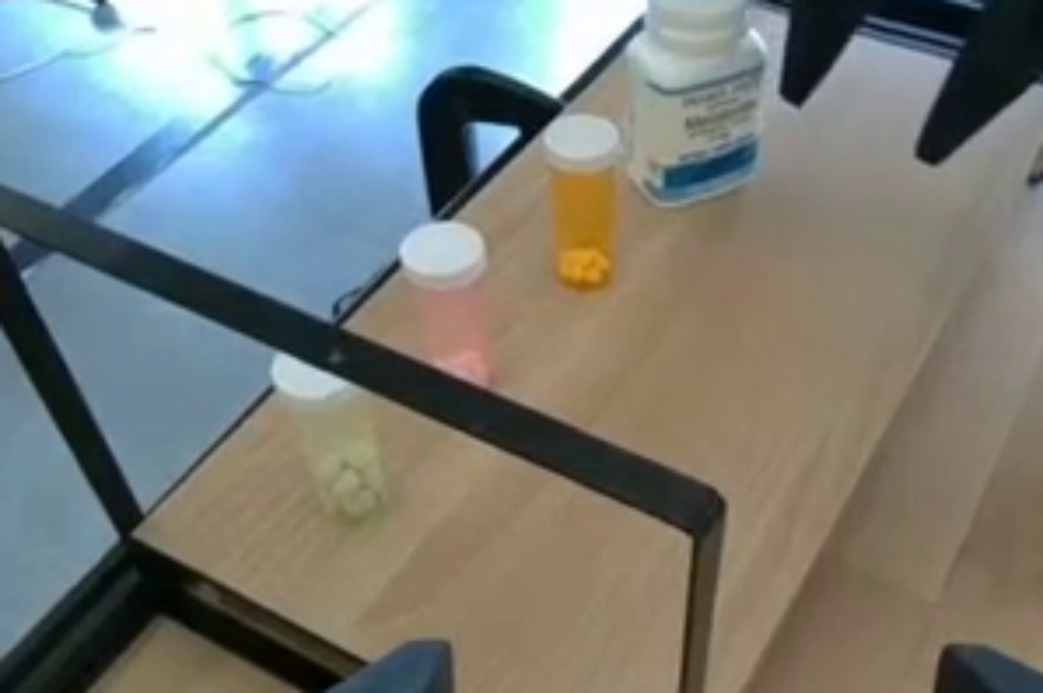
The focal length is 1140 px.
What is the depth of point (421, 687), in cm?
9.5
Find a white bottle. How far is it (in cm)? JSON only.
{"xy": [698, 50], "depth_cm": 41.9}
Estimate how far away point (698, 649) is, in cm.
23.4
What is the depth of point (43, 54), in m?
2.089
